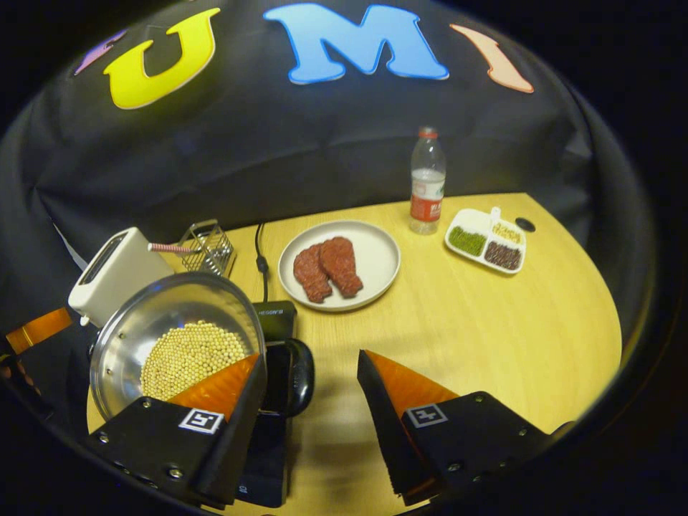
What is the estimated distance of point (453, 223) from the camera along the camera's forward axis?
0.426m

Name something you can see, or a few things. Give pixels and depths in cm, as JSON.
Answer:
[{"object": "worktop", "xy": [490, 322], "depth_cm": 27.6}]

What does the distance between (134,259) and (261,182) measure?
32.3cm

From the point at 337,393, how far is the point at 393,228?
0.358 meters

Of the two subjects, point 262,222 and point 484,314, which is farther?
point 262,222

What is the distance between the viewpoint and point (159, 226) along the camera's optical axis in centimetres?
43.7

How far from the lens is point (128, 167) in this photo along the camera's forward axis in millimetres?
303

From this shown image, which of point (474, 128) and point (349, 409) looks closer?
point (349, 409)

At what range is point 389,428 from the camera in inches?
2.86

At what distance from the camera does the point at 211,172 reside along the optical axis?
40.4 centimetres

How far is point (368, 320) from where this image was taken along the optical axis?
0.315 meters

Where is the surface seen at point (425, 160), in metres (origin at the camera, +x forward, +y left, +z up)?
(0.334, -0.141, 0.182)

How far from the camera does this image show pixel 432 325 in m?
0.294

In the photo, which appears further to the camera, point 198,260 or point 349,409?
point 198,260

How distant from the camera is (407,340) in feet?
0.930

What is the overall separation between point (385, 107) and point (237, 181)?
1.200ft

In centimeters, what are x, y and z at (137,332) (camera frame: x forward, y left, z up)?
(18.1, 24.8, -10.5)

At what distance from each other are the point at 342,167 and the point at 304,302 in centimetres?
33.2
